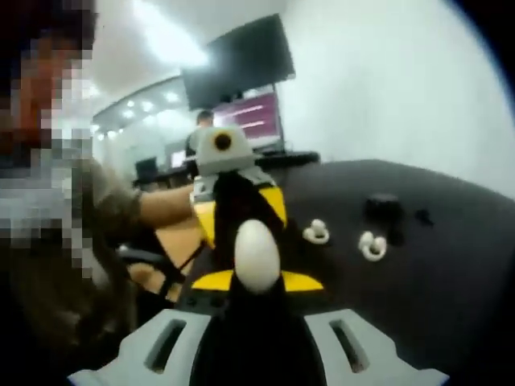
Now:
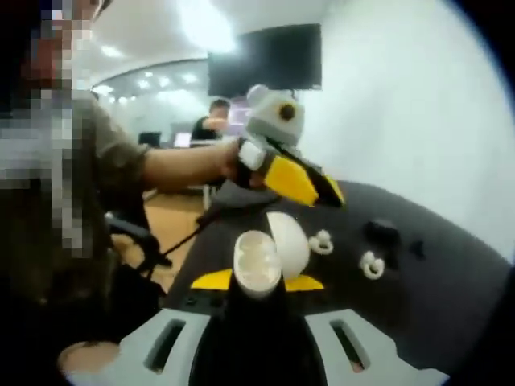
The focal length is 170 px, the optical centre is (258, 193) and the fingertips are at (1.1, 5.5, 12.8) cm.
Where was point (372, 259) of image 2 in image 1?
[371, 240]
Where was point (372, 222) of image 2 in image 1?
[370, 199]
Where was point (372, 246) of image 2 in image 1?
[372, 224]
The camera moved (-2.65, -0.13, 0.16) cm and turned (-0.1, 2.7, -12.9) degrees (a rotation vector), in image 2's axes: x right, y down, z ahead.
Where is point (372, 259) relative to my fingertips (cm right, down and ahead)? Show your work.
In image 1: (371, 240)
Lens distortion: too large to triangulate
Depth by eye: about 12.5 cm
Right of the camera: about 10.7 cm
Down from the camera: about 6.2 cm
From the fingertips = (right, down, depth) - fingertips = (10.7, 6.2, 12.5) - (1.1, 5.5, 12.8) = (9.6, 0.7, -0.3) cm
Between the fingers? no
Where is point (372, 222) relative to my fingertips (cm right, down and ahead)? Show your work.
In image 1: (370, 199)
Lens distortion: too large to triangulate
Depth by eye: about 20.4 cm
Right of the camera: about 16.6 cm
Down from the camera: about 4.2 cm
From the fingertips = (right, down, depth) - fingertips = (16.6, 4.2, 20.4) - (1.1, 5.5, 12.8) = (15.5, -1.3, 7.6) cm
Between the fingers? no
